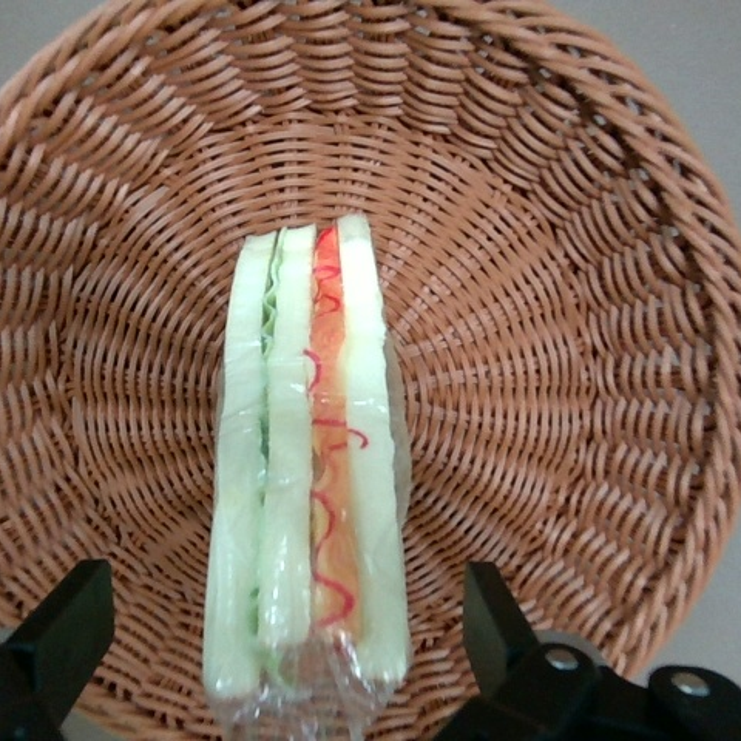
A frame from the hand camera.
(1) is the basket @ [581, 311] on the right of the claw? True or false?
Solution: true
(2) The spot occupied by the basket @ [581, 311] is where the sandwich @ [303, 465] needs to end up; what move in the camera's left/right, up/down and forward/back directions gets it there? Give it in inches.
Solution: right: 4.1 / up: 1.9 / forward: 3.1
